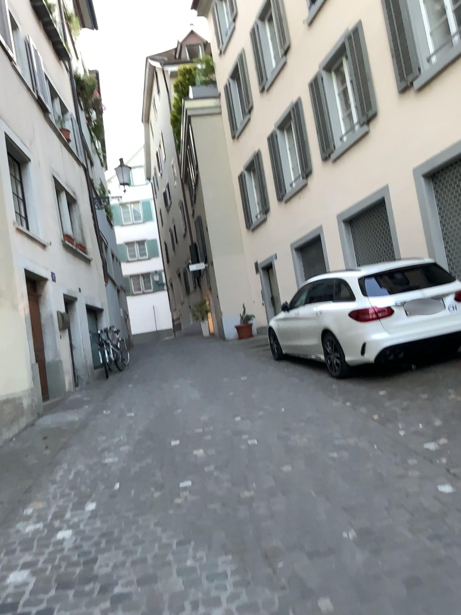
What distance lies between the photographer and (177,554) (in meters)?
2.62

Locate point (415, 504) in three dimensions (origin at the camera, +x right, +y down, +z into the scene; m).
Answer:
(1.02, 1.12, 2.83)

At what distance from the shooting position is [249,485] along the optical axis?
11.3 feet

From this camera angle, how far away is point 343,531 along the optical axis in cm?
265

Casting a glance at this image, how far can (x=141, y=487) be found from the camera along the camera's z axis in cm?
364

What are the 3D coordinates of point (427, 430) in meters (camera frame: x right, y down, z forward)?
(1.55, 1.01, 4.02)

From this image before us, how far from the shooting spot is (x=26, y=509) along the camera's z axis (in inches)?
139

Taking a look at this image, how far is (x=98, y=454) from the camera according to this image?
464 centimetres

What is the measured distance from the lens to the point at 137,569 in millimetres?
2523

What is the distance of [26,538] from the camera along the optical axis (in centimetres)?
306

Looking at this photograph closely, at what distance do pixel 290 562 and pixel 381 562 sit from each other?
1.36 feet

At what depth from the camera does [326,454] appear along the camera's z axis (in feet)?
12.6

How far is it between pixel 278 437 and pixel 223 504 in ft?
4.29

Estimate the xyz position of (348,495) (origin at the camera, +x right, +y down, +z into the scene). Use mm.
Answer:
(713, 1165, 3082)
